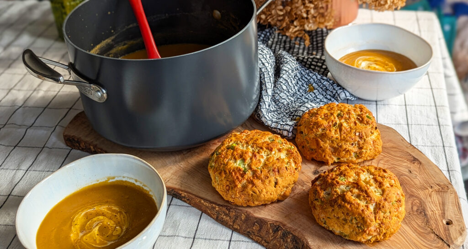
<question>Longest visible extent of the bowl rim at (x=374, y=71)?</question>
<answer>167 mm</answer>
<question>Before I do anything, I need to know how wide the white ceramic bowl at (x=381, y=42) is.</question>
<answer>164 mm</answer>
